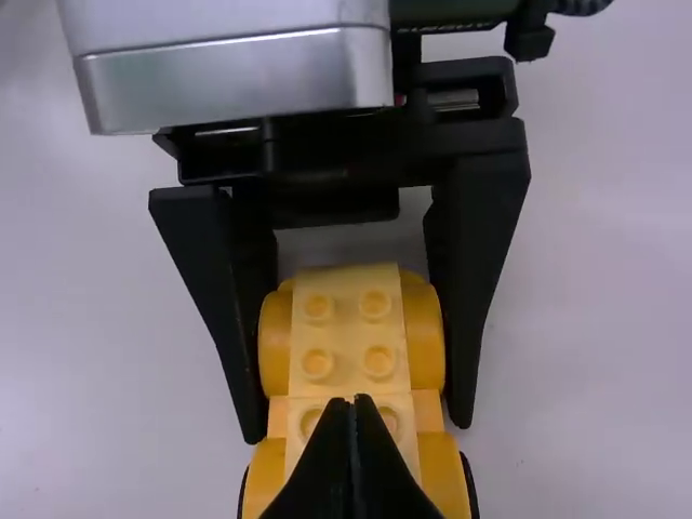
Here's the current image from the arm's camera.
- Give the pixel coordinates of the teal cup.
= not visible
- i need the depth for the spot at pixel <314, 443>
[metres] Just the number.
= 0.071
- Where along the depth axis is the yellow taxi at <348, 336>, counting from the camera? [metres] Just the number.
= 0.113
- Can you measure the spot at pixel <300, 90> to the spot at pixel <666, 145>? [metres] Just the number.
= 0.195
